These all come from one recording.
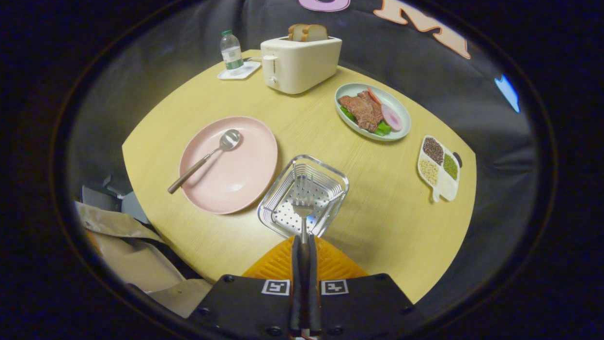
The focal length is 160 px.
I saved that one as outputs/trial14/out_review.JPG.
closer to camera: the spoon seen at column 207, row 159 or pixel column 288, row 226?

pixel column 288, row 226

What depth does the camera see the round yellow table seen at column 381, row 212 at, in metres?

0.273

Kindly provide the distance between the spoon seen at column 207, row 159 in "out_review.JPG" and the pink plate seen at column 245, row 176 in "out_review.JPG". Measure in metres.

0.102

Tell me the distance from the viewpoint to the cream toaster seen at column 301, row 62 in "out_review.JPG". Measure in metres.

0.269

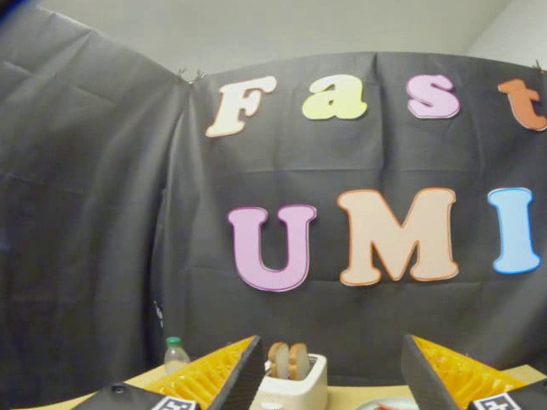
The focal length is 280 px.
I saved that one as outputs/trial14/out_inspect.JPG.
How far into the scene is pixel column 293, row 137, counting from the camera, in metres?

0.882

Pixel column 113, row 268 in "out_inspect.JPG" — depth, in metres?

0.874

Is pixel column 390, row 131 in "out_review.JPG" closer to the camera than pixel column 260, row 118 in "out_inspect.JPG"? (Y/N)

Y.

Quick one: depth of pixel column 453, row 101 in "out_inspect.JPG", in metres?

0.712

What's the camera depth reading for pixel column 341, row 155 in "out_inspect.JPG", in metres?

0.808

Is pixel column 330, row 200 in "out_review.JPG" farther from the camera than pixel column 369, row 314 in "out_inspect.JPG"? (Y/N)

N.

